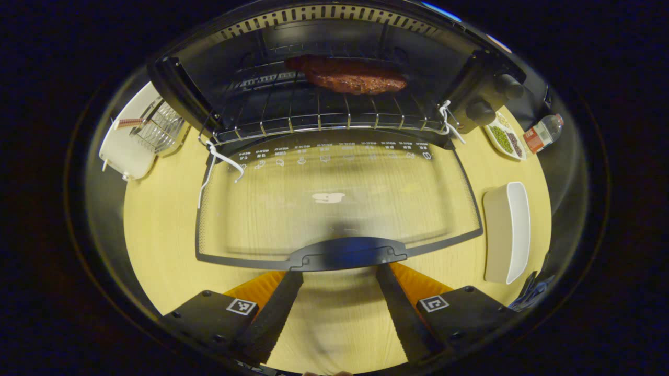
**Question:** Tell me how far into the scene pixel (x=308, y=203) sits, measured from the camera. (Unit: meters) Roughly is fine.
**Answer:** 0.16 m

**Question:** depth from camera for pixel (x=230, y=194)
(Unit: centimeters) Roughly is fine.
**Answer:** 16 cm

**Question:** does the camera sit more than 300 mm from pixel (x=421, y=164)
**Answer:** no

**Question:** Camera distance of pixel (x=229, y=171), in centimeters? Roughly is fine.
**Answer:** 17 cm

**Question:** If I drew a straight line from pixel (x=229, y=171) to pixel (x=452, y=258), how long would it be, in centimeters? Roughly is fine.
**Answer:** 29 cm

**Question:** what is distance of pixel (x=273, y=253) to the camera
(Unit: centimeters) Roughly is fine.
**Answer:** 14 cm

